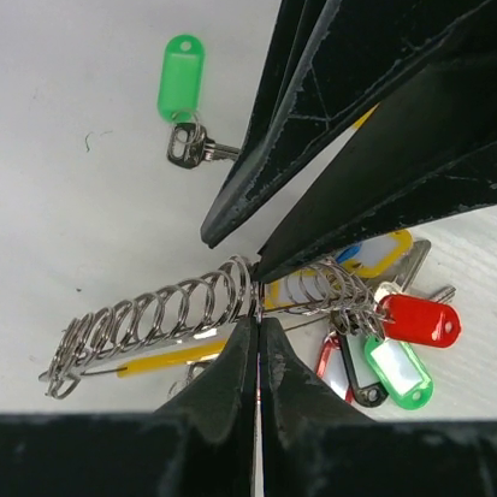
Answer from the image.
I'd like to know the width of the green-tagged key at pixel (x=177, y=98). Tell me briefly.
About 2.1 centimetres.
What's the z-distance of the green-tagged key at pixel (x=177, y=98) from the camera? Tell me briefly.
Depth: 25.0 centimetres.
In the real world, how long is the green-tagged key at pixel (x=177, y=98)? Tell me briefly.
It's 4.8 centimetres long.
